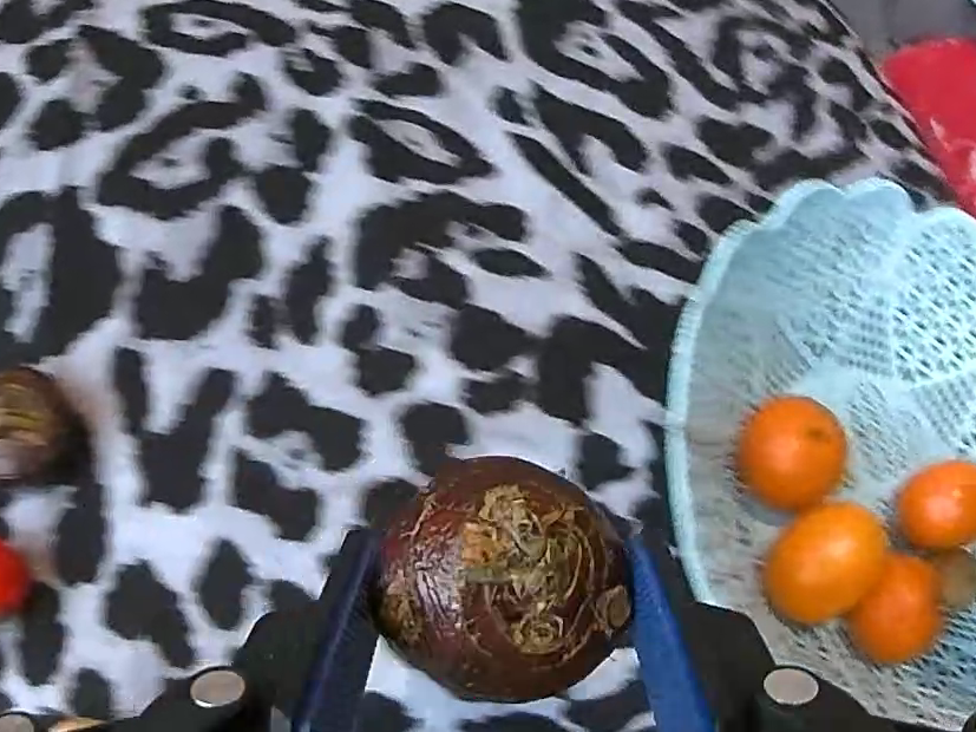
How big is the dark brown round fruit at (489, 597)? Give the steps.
True span ≈ 3.7 cm
Edge pixels: (421, 668), (587, 497)
Span in pixels = √((587 - 421)² + (668 - 497)²) = 238 px
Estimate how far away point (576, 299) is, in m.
0.265
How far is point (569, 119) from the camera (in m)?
0.292
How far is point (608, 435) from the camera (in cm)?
24.8
